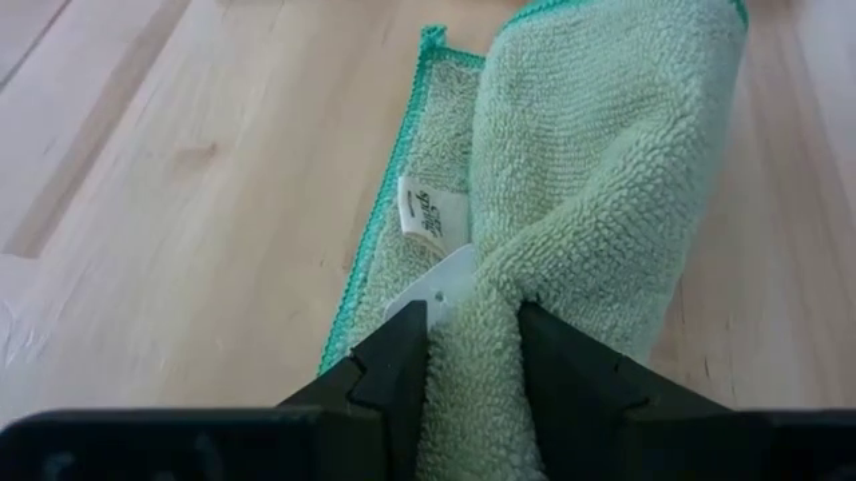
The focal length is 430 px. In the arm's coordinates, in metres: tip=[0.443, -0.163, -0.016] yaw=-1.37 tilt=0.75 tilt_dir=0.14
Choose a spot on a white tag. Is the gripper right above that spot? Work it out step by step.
White tag: at (442, 287)
Going straight down, the gripper lands at: (471, 319)
Error right in the image ≈ -0.008 m
Error up in the image ≈ 0.008 m
Image right, in the arm's axes = (cos(yaw), sin(yaw)) = (cos(-1.37), sin(-1.37)) = (0.199, -0.980)
Image up, in the arm's axes = (-sin(yaw), cos(yaw)) = (0.980, 0.199)
Move = error right × image right + error up × image up = -0.008 × (0.199, -0.980) + 0.008 × (0.980, 0.199) = (0.006, 0.009) m
Target = tip + move = (0.443, -0.163) + (0.006, 0.009) = (0.449, -0.154) m
Distance to move = √(0.006² + 0.009²) = 0.011 m
Lined up (within 0.02 m)? 0.011 < 0.02, so yes
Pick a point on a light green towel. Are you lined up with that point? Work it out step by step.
Light green towel: at (566, 127)
Going straight down, the gripper lands at: (471, 319)
Error right in the image ≈ 0.028 m
Error up in the image ≈ 0.054 m
Image right, in the arm's axes = (cos(yaw), sin(yaw)) = (cos(-1.37), sin(-1.37)) = (0.199, -0.980)
Image up, in the arm's axes = (-sin(yaw), cos(yaw)) = (0.980, 0.199)
Move = error right × image right + error up × image up = 0.028 × (0.199, -0.980) + 0.054 × (0.980, 0.199) = (0.058, -0.017) m
Target = tip + move = (0.443, -0.163) + (0.058, -0.017) = (0.501, -0.180) m
Distance to move = √(0.058² + (-0.017)²) = 0.060 m
Lined up (within 0.02 m)? 0.060 ≥ 0.02, so no
